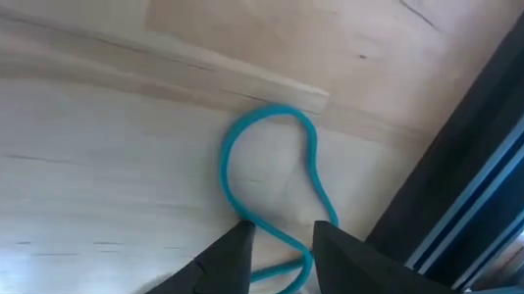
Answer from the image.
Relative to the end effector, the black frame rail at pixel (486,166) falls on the right.
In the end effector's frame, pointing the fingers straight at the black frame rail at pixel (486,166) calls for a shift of 69 mm right and 22 mm up.
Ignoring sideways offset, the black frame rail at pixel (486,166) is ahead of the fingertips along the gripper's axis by 6 mm.
